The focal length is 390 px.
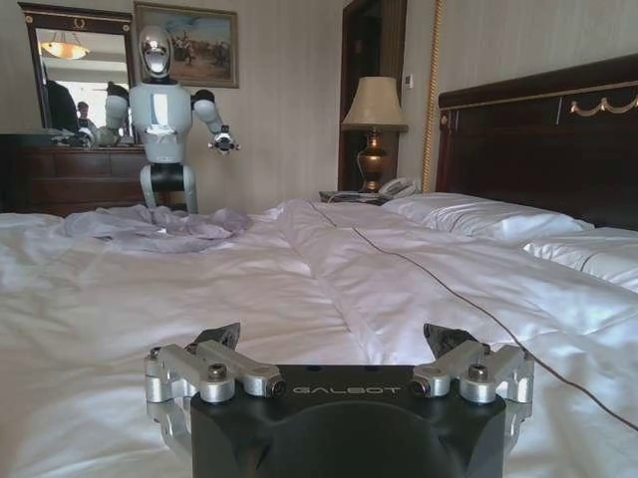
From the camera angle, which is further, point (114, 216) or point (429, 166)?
point (429, 166)

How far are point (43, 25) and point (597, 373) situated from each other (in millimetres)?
3858

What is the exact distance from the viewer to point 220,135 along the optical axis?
187.8 centimetres

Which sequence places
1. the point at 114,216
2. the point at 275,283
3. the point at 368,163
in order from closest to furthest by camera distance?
the point at 275,283 → the point at 114,216 → the point at 368,163

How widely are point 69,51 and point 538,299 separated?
3.641m

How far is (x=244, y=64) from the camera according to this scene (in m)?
3.441

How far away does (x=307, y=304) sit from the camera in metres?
0.754

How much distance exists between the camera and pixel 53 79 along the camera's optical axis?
9.897 ft

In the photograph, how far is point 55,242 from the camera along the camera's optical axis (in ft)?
3.856

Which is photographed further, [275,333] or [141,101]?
[141,101]

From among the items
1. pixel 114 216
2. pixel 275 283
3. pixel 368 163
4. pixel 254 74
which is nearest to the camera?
pixel 275 283

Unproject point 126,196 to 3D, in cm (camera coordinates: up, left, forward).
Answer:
(34.2, 145.1, 299.3)

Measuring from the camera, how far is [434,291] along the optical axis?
0.676 metres

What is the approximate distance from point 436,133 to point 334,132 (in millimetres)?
1680

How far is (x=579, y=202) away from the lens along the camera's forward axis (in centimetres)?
139.5

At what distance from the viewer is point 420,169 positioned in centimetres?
246.5

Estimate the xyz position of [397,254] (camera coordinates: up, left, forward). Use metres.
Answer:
(-0.030, -0.188, 0.886)

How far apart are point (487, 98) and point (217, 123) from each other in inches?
52.02

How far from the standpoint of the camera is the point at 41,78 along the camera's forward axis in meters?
2.990

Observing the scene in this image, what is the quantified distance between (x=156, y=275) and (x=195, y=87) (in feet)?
9.574

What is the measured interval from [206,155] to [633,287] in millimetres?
3305

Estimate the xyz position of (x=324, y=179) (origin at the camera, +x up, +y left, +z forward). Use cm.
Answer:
(61.1, -10.0, 388.9)

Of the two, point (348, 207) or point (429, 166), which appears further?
point (429, 166)
